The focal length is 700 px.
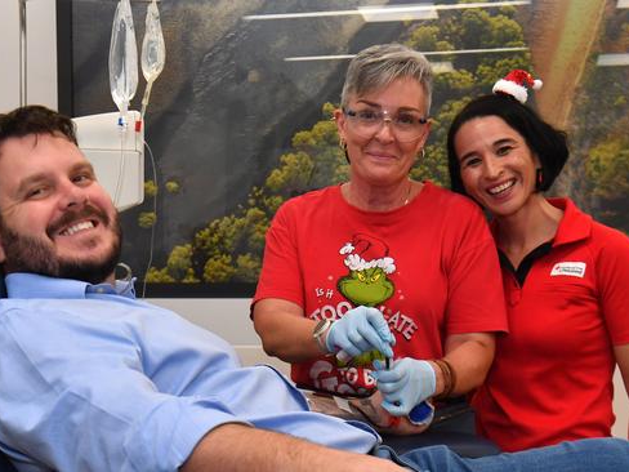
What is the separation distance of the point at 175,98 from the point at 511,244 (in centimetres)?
174

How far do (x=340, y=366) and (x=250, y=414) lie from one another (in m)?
0.55

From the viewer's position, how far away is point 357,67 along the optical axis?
166cm

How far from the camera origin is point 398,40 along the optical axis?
2947 millimetres

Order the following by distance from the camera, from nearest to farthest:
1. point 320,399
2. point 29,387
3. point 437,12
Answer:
point 29,387 → point 320,399 → point 437,12

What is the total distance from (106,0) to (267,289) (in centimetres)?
194

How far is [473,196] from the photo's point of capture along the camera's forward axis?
1.83 metres

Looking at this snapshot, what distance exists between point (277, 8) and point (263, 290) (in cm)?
168

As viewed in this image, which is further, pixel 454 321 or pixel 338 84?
pixel 338 84

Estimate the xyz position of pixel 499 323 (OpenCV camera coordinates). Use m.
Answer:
(0.42, 0.20, 1.62)

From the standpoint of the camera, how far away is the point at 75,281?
4.11ft

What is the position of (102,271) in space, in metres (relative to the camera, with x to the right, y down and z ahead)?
(-0.41, 0.07, 1.33)

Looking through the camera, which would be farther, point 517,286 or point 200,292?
point 200,292

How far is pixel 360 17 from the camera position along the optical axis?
2944mm

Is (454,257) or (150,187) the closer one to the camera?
(454,257)

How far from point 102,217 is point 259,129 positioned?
1.67 meters

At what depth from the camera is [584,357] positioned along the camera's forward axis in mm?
1687

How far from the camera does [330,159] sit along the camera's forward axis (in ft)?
9.77

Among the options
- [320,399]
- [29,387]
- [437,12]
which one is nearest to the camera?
[29,387]

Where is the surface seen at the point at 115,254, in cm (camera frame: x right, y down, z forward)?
(-39, 4, 136)

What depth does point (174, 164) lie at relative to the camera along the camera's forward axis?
9.88 ft

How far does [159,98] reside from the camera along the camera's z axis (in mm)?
3013

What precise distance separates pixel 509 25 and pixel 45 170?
2.18m
